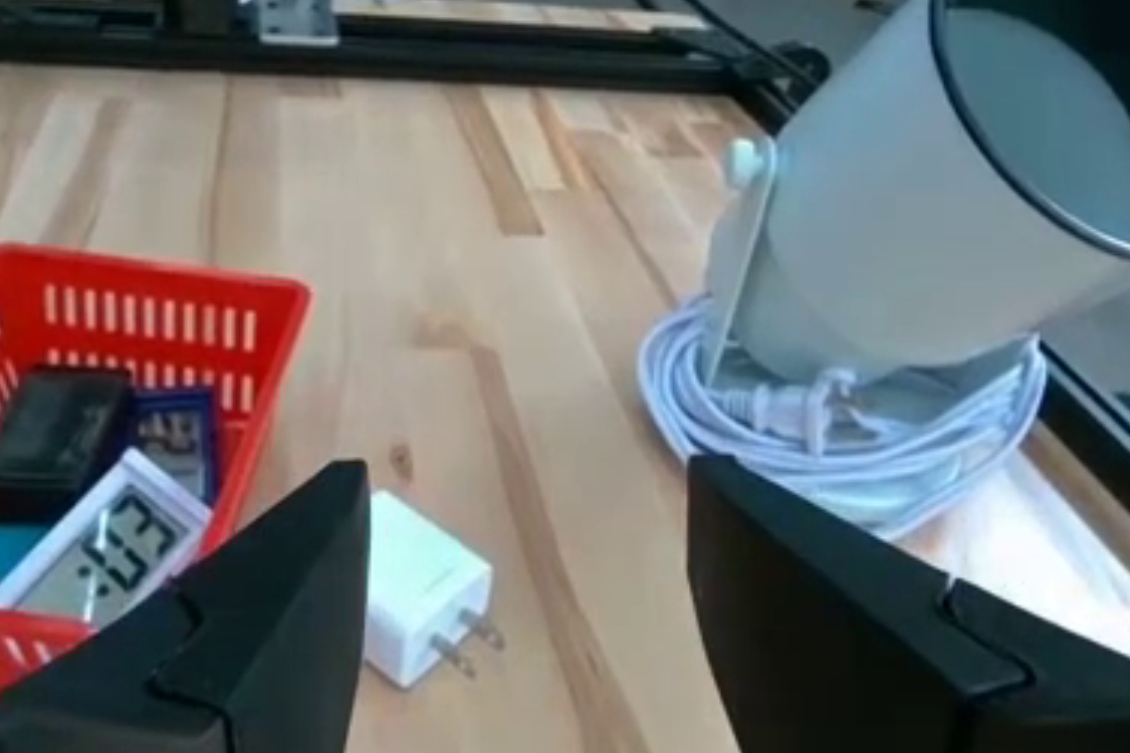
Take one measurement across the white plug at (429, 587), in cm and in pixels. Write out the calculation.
Actual size ≈ 4.3 cm
Edge pixels: (425, 677), (433, 523)
Apparent size = √((433 - 425)² + (677 - 523)²) = 154 px
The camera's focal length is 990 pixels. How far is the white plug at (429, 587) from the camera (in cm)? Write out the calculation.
Distance = focal length · actual size / apparent size = 990 · 4.3 / 154 = 27.6 cm
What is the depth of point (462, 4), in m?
0.763
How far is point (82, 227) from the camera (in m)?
0.465
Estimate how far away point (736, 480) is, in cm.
9.7
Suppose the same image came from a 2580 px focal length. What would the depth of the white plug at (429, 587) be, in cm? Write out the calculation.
Distance = focal length · actual size / apparent size = 2580 · 4.3 / 154 = 72.0 cm
